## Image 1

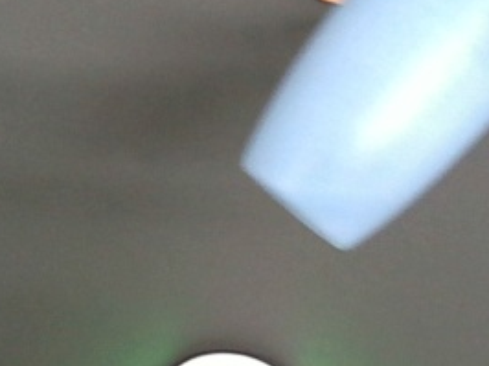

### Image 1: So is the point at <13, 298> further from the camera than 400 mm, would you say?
yes

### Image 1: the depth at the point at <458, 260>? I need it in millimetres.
656 mm

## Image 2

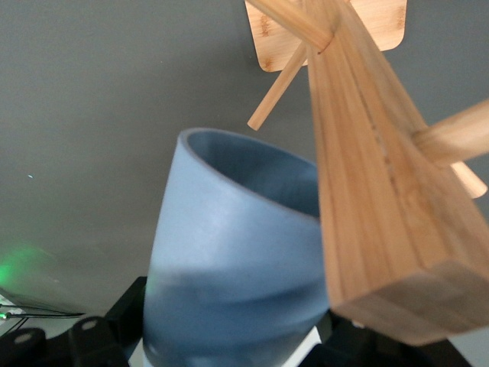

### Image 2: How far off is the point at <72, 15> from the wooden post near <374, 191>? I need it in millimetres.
422 mm

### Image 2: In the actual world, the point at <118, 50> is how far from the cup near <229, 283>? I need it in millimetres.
381 mm

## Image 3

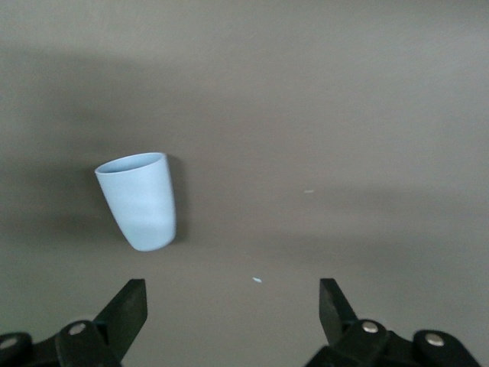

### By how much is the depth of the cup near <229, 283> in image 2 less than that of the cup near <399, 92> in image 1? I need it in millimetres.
159 mm

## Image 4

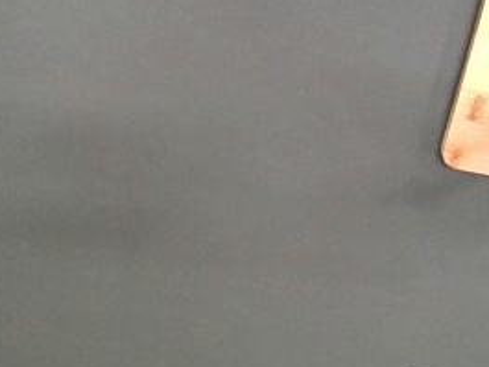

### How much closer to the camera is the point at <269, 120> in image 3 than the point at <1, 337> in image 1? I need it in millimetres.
366 mm

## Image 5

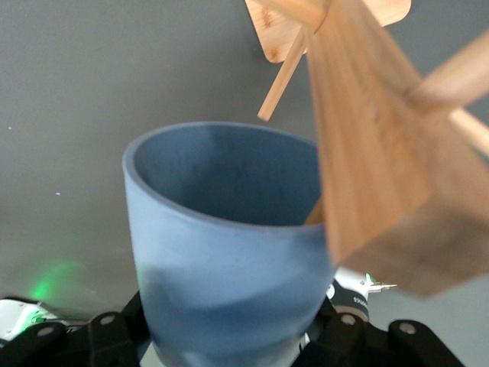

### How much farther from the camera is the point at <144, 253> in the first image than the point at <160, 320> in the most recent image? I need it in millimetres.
575 mm

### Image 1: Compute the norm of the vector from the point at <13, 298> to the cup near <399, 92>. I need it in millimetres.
567 mm

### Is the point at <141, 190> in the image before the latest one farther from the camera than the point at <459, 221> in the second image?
yes

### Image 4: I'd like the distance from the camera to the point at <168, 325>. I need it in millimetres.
665 mm

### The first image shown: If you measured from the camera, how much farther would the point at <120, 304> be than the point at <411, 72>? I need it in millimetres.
461 mm

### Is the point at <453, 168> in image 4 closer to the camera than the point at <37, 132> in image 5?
no

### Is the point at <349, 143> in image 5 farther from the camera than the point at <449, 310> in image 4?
no

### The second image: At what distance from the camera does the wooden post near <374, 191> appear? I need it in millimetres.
61 mm

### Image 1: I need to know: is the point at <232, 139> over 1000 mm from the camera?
no

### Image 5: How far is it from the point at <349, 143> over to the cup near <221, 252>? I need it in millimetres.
41 mm

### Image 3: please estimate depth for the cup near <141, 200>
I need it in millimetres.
342 mm

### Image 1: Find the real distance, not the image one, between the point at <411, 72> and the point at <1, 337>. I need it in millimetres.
613 mm

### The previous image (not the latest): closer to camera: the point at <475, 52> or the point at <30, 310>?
the point at <475, 52>

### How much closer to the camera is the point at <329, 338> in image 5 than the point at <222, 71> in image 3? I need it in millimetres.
253 mm

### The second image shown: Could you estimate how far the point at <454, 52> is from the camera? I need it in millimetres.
325 mm

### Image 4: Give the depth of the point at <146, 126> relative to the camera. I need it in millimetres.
600 mm

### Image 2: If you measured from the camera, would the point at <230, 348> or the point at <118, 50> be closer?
the point at <230, 348>

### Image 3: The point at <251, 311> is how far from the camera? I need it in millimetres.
442 mm

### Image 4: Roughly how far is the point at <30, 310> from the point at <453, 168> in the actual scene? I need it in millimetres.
403 mm

